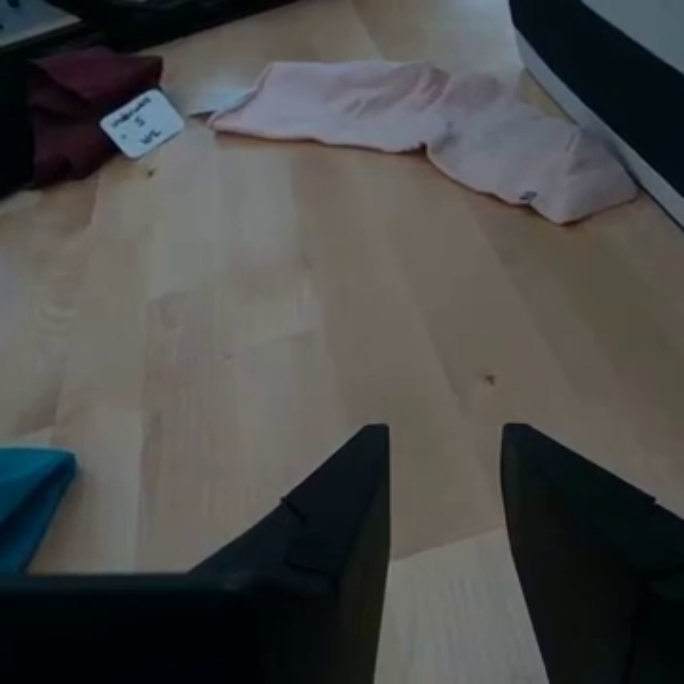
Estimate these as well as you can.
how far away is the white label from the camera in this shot Roughly 436 mm from the viewpoint.
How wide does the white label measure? Something like 48 mm.
